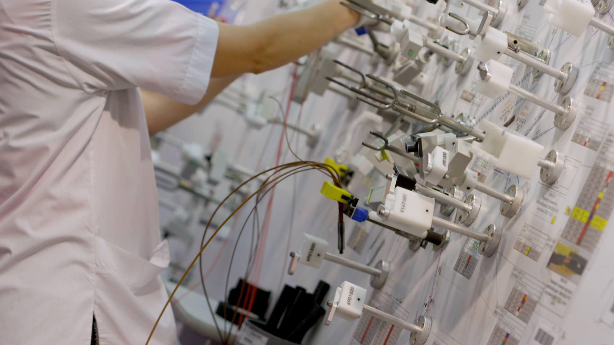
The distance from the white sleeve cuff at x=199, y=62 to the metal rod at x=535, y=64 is 20 inches.
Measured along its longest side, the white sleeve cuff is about 6 inches.
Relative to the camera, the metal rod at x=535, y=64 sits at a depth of 28 inches.
